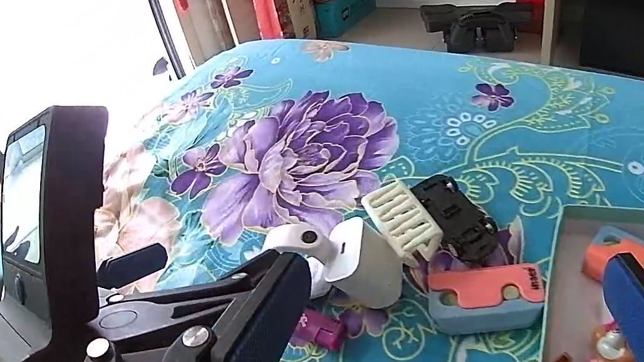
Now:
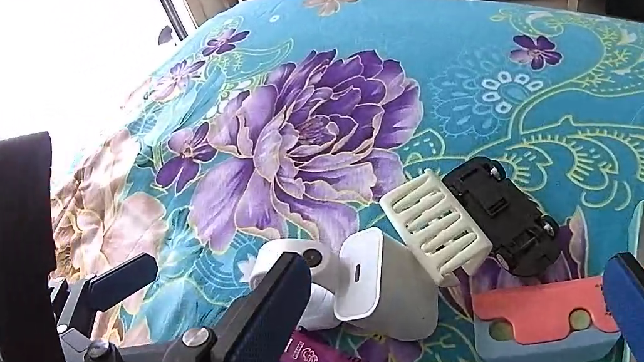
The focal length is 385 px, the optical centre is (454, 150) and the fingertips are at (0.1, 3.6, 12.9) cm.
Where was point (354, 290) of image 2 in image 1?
[340, 260]
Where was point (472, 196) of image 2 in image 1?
[432, 203]
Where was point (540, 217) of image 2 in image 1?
[483, 218]
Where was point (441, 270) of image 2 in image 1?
[404, 248]
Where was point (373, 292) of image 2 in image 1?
[354, 259]
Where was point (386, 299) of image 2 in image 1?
[363, 266]
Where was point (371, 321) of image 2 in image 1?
[352, 281]
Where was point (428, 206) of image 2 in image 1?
[397, 203]
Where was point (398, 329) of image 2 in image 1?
[371, 292]
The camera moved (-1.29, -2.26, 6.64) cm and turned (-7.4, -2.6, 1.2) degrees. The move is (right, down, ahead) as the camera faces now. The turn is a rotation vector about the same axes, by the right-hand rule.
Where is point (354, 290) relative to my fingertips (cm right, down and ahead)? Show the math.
Match in image 1: (340, 260)
Lens distortion: small
Corrected for the turn = (340, 260) rotated by (7.4, 2.6, -1.2) degrees = (363, 209)
Shift in y = 209 - 290 = -81 px
Pixels from centre = 209 - 150 = 59 px
Depth = (focal length * move down - pixels from centre * move ahead) / shift = (385 * (-2.26) - 59 * 6.64) / (-81) = (-870.1 - 391.76) / (-81) = -1261.86 / (-81) = 15.6 cm
Right of the camera ≈ -4.4 cm
Down from the camera ≈ 6.1 cm
Offset = (right, down, depth) - fingertips = (-4.4, 6.1, 15.6) - (0.1, 3.6, 12.9) = (-4.5, 2.5, 2.7) cm
Between the fingers? no
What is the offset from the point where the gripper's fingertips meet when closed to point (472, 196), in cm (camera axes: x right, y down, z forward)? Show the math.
Match in image 1: (432, 203)
Lens distortion: small
Corrected for the turn = (432, 203) rotated by (7.4, 2.6, -1.2) degrees = (450, 153)
Shift in y = 153 - 196 = -43 px
Pixels from centre = 153 - 150 = 3 px
Depth = (focal length * move down - pixels from centre * move ahead) / shift = (385 * (-2.26) - 3 * 6.64) / (-43) = (-870.1 - 19.92) / (-43) = -890.02 / (-43) = 20.7 cm
Right of the camera = (x - centre x) * depth / focal length = (472 - 454) * 20.7 / 385 = 1.0 cm
Down from the camera = (y - centre y) * depth / focal length = (196 - 150) * 20.7 / 385 = 2.5 cm
Offset = (right, down, depth) - fingertips = (1.0, 2.5, 20.7) - (0.1, 3.6, 12.9) = (0.9, -1.1, 7.8) cm
Between the fingers? no
